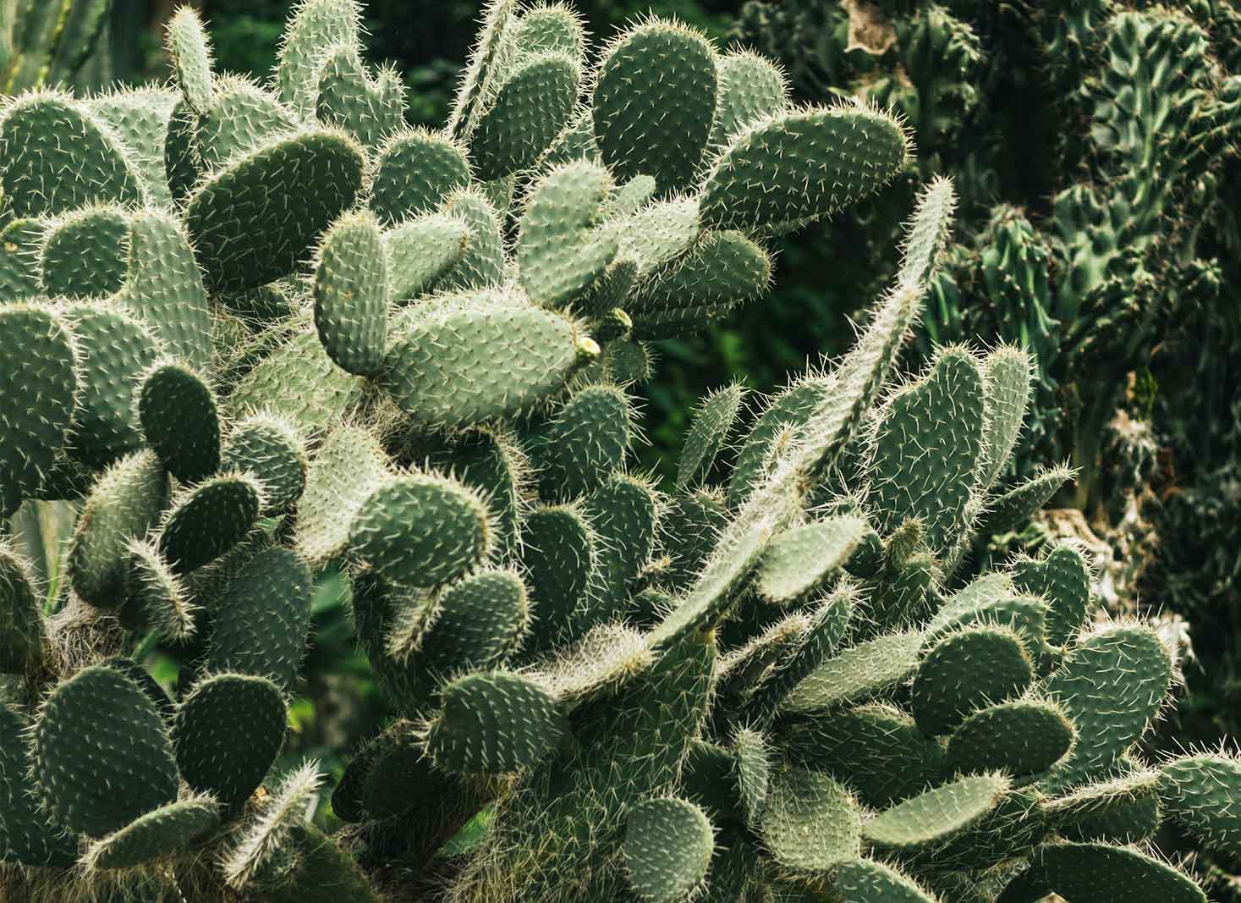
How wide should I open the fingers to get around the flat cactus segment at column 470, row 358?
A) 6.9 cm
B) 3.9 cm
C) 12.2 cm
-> C)
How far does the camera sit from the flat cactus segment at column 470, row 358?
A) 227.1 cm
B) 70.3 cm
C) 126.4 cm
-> A)
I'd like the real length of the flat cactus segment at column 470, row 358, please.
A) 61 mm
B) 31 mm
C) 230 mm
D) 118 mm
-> C)
